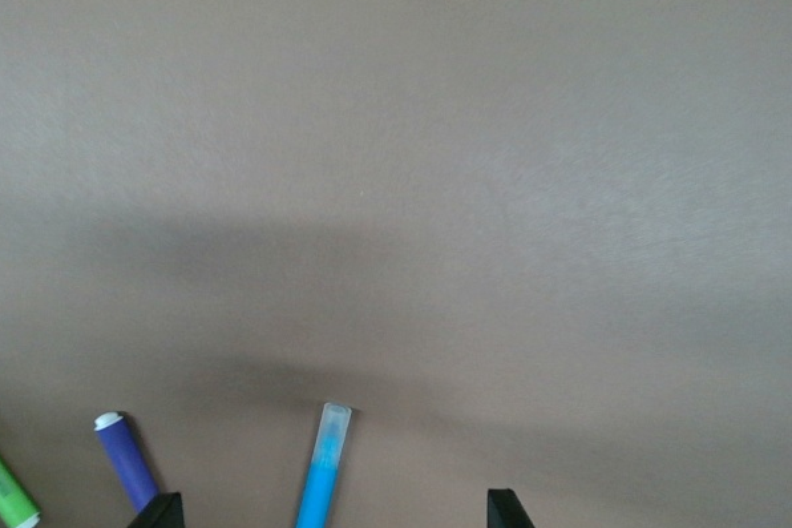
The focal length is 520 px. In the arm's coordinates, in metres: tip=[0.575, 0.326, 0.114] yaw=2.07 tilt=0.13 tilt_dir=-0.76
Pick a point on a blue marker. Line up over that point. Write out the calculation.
Blue marker: at (335, 415)
Where the gripper would land: (374, 386)
Offset right in the image ≈ -0.022 m
Offset up in the image ≈ -0.017 m
Image right, in the arm's axes = (cos(yaw), sin(yaw)) = (cos(2.07), sin(2.07)) = (-0.479, 0.878)
Image up, in the arm's axes = (-sin(yaw), cos(yaw)) = (-0.878, -0.479)
Move = offset right × image right + offset up × image up = -0.022 × (-0.479, 0.878) + (-0.017) × (-0.878, -0.479) = (0.025, -0.011) m
Target = tip + move = (0.575, 0.326) + (0.025, -0.011) = (0.600, 0.315) m
Distance to move = √(0.025² + (-0.011)²) = 0.027 m
Lined up before moving (within 0.02 m)? 0.027 ≥ 0.02, so no
